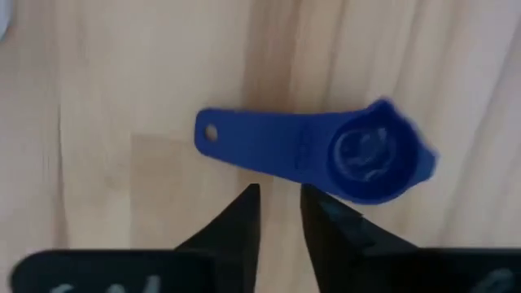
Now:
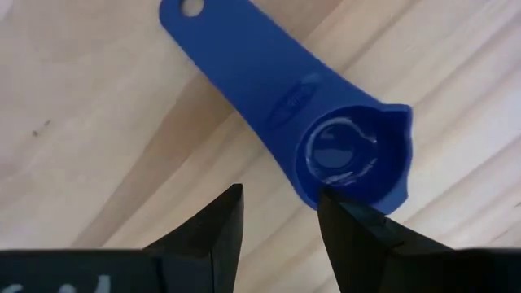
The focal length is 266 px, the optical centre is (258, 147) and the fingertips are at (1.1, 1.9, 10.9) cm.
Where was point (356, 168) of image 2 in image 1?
[385, 155]
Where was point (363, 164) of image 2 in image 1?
[389, 151]
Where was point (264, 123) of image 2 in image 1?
[296, 171]
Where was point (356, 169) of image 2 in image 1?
[386, 157]
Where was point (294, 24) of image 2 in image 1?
[272, 102]
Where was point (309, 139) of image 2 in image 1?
[334, 156]
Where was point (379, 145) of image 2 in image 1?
[388, 131]
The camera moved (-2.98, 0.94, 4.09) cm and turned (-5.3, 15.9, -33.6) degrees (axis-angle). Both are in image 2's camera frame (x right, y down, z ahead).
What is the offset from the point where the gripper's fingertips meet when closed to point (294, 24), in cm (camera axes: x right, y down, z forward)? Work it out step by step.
Same point in image 1: (272, 102)
Lens distortion: small
Corrected for the turn = (272, 102) rotated by (5.3, -15.9, 33.6) degrees = (232, 71)
Parallax in x = 232 − 294 = -62 px
Pixels from centre = 232 − 258 = -26 px
Depth = (focal length × move right − pixels from centre × move ahead) / parallax = (266 × (-2.98) − (-26) × 4.09) / (-62) = (-792.68 − (-106.34)) / (-62) = -686.34 / (-62) = 11.1 cm
Right of the camera = (x − centre x) × depth / focal length = (294 − 258) × 11.1 / 266 = 1.5 cm
Down from the camera = (y − centre y) × depth / focal length = (24 − 147) × 11.1 / 266 = -5.1 cm
From the fingertips = (right, down, depth) − fingertips = (1.5, -5.1, 11.1) − (1.1, 1.9, 10.9) = (0.4, -7.0, 0.2) cm
If I closed now, would that point be between the fingertips? no
